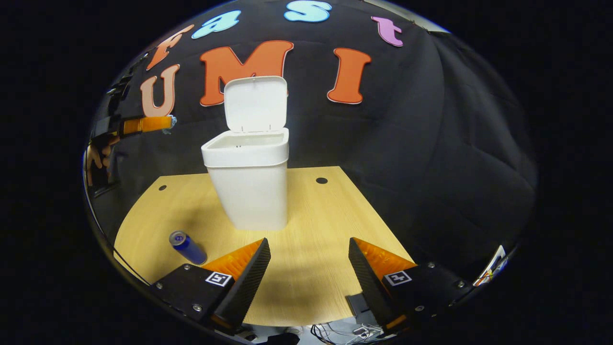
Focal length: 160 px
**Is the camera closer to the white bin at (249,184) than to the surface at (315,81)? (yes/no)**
Yes.

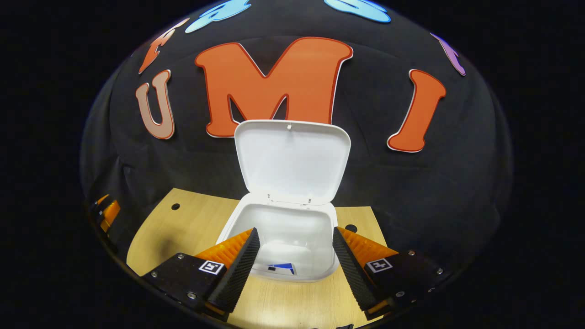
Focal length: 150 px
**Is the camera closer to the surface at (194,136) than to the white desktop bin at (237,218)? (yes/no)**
No.

